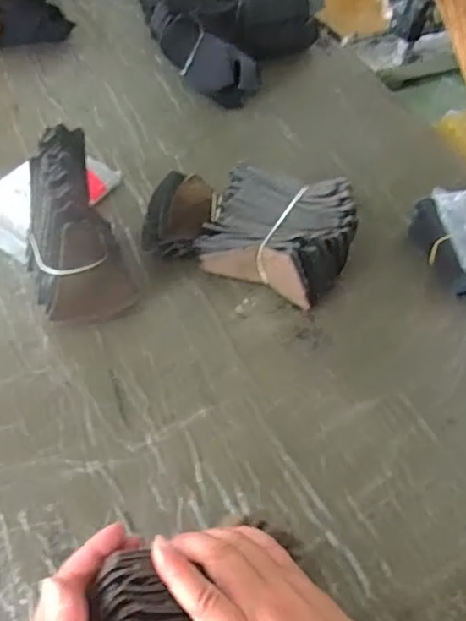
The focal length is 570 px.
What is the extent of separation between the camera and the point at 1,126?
2.513 feet

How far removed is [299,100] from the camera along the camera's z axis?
0.822 metres

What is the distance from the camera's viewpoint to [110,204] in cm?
68.2

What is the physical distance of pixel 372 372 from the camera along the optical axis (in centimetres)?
56.2

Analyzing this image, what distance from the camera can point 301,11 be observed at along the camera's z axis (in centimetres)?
87.4

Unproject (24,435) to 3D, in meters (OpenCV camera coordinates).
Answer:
(-0.184, 0.111, 0.503)

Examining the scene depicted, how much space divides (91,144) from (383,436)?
0.512 meters

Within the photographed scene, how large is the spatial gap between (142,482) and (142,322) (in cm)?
16.8

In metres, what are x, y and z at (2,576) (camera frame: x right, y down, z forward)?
(-0.174, 0.202, 0.426)

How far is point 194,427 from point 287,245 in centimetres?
19.1

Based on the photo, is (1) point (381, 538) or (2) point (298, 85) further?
(2) point (298, 85)

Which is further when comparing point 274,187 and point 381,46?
point 381,46

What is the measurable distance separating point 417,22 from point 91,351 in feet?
2.199

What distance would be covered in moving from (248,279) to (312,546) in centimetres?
27.1

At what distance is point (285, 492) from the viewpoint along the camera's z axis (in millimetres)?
475

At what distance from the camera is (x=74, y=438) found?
0.503 meters

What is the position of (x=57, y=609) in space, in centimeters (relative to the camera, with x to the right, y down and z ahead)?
(-8.8, 14.9, 27.9)

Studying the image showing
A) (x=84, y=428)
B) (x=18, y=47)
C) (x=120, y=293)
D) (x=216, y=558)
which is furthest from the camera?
(x=18, y=47)

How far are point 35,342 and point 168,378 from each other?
139mm

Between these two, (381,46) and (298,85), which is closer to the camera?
(298,85)

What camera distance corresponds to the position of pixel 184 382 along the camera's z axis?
54.0 cm

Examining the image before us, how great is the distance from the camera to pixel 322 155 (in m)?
0.765

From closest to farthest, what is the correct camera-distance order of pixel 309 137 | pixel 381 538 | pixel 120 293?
pixel 381 538 → pixel 120 293 → pixel 309 137
